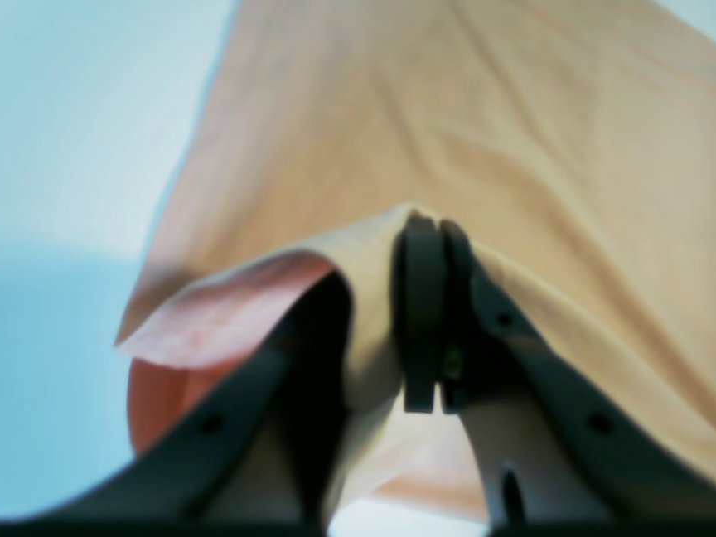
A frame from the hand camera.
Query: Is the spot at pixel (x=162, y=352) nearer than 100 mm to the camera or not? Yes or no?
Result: no
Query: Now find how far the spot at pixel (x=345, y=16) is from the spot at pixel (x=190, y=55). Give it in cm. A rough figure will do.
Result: The distance is about 8 cm.
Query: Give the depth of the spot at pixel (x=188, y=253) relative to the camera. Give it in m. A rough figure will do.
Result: 0.19 m.
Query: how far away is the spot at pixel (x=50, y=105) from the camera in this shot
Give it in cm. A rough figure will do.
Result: That's 19 cm.
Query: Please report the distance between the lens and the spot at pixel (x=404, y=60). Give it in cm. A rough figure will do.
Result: Roughly 25 cm.
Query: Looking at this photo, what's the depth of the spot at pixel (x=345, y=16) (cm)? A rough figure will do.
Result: About 24 cm from the camera.
